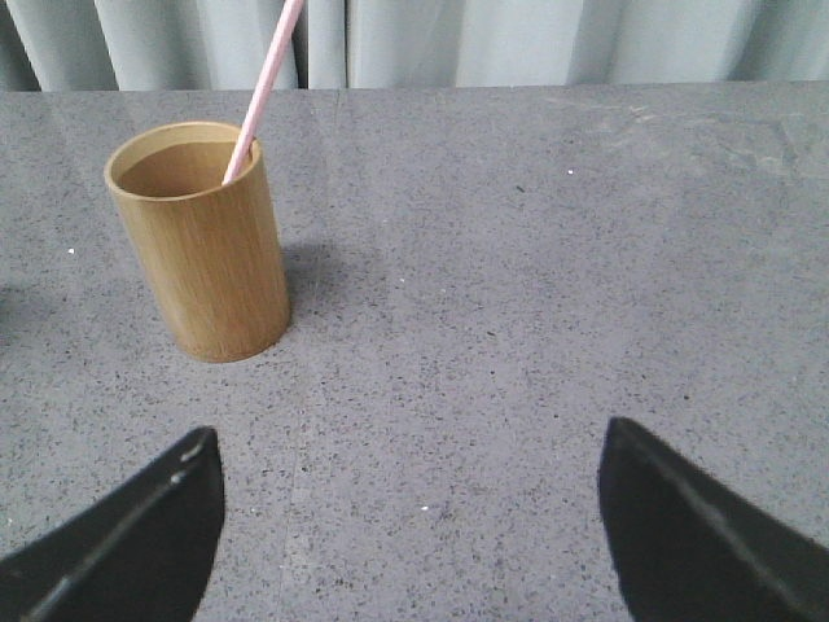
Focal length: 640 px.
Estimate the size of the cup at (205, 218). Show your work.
Actual size: about 14.6 cm
Opposite edges: (167, 126), (260, 350)
Size in the image = sqrt((260 - 167)^2 + (350 - 126)^2) = 243 px
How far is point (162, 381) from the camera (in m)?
0.40
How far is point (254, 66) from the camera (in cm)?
67.0
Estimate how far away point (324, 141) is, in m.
0.61
